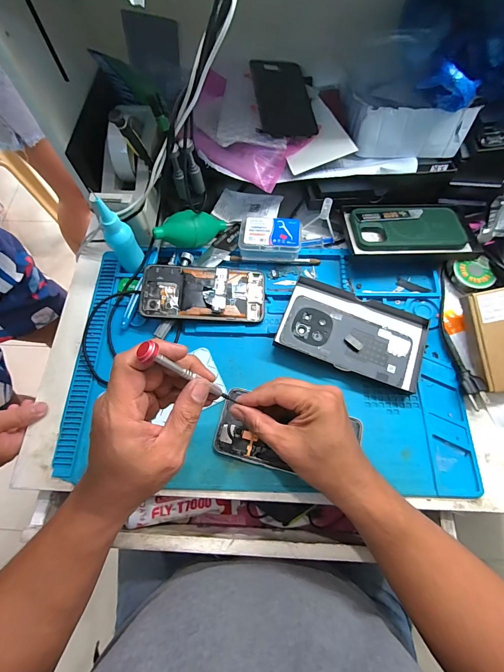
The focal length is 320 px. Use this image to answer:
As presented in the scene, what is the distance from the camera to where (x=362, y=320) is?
1.369 ft

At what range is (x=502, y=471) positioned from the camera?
0.358 metres

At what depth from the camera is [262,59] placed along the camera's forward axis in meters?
0.467

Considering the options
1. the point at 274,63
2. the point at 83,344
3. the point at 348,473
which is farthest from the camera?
the point at 274,63

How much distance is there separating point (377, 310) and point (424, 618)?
12.47 inches

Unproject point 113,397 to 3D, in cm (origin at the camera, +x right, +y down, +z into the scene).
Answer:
(-10.2, 4.5, 23.8)

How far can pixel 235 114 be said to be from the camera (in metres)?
0.422

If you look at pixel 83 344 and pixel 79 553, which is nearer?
pixel 79 553

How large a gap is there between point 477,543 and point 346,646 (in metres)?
0.968

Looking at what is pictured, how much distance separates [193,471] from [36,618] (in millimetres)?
167

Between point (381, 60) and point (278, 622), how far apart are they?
2.175 ft

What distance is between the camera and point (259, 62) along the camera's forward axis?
1.523 ft

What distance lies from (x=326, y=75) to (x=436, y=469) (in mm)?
570

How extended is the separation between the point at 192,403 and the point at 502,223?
1.553 ft

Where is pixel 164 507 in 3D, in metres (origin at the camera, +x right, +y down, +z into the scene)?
(-0.106, 0.207, 0.389)

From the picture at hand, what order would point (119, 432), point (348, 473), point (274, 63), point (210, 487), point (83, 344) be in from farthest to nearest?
point (274, 63) > point (83, 344) > point (210, 487) > point (348, 473) > point (119, 432)

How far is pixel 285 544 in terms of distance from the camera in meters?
0.354

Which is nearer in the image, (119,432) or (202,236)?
(119,432)

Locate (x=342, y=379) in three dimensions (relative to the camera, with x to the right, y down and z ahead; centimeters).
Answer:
(11.2, 5.4, 39.8)

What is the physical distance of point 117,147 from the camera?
1.406ft

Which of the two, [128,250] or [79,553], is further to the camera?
[128,250]

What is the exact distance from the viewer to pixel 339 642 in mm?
265

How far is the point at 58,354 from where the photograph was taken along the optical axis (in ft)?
1.383
